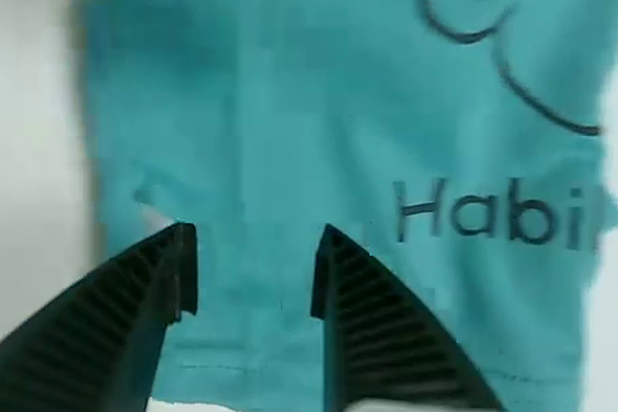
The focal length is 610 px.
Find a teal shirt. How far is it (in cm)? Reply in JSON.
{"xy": [326, 76], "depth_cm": 15.6}
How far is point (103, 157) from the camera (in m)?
0.18
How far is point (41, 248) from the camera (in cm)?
20.3
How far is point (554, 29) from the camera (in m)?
0.15
